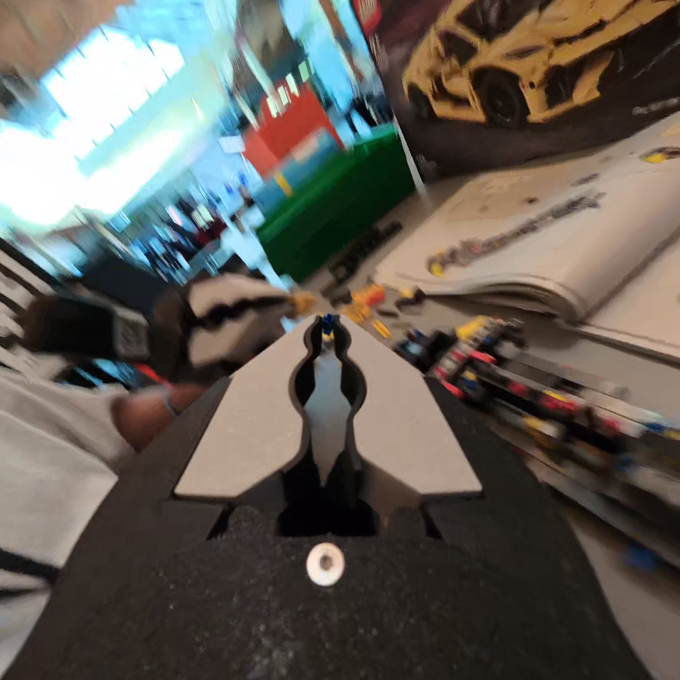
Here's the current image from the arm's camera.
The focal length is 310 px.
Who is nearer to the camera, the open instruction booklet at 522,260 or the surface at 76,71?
the open instruction booklet at 522,260
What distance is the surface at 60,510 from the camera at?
about 25.7 cm
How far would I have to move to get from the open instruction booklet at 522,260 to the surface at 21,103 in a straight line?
about 549.7 cm
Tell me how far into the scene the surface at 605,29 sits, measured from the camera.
about 27.4 cm
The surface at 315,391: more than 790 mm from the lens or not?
no
